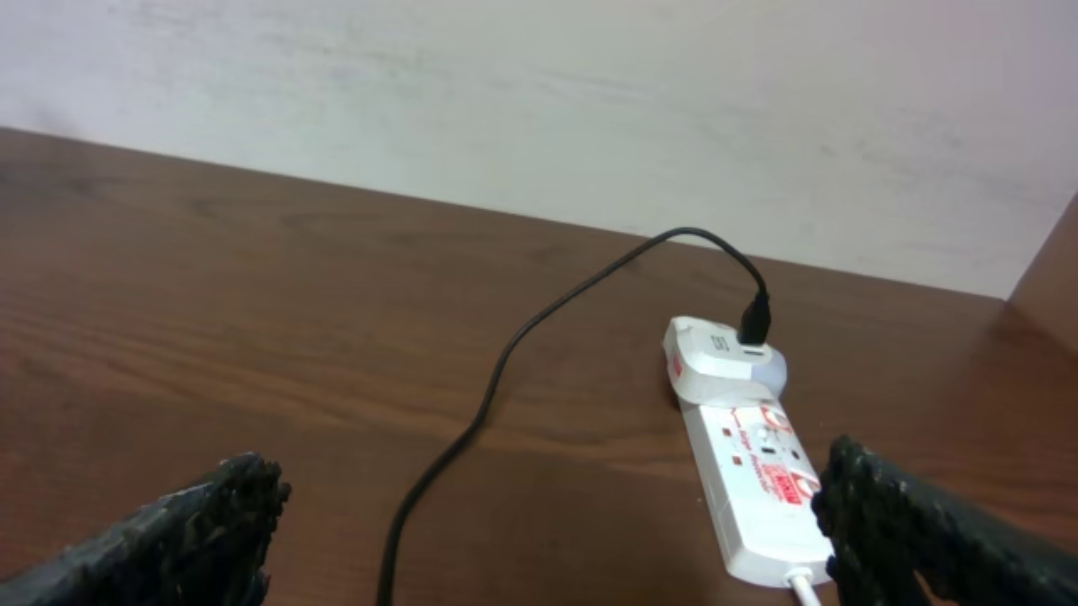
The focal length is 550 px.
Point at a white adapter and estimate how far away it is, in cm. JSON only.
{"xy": [728, 376], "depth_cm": 33.6}
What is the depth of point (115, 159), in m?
0.577
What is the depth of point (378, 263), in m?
0.479
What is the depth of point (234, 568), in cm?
8.2
